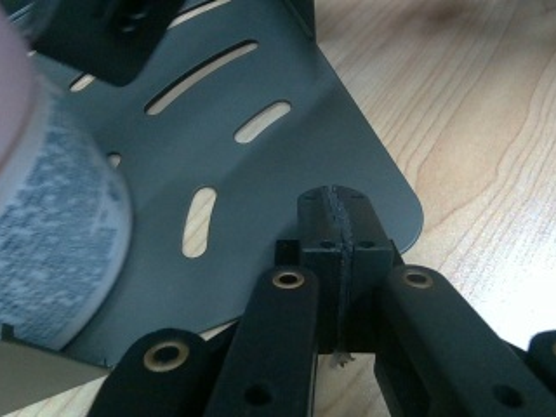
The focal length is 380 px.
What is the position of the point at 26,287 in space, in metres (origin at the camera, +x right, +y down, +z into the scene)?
(-0.056, 0.018, 0.086)

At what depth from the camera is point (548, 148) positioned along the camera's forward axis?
0.122 metres

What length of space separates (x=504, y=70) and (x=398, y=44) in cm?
4.3

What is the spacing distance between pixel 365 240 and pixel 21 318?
79 millimetres

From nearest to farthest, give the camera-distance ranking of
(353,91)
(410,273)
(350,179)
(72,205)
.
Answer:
(410,273) → (72,205) → (350,179) → (353,91)

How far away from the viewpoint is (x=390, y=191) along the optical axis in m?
0.119

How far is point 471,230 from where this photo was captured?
0.111 metres

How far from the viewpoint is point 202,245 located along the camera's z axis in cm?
11.7

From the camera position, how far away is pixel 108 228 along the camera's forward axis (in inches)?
4.29

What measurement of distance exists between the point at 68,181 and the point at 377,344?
3.17 inches

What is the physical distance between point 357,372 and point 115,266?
0.243 feet

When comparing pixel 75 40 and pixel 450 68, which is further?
pixel 450 68

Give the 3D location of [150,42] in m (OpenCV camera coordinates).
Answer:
(-0.032, -0.041, 0.094)

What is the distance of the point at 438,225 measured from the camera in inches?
4.44

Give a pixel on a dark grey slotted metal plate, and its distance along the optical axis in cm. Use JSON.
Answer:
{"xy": [273, 165], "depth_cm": 13.0}

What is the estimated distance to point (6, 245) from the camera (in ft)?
0.258

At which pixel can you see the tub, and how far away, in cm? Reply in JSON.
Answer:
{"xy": [21, 225], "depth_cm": 8.1}

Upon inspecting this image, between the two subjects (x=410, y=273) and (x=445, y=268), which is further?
(x=445, y=268)

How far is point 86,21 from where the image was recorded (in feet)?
0.278
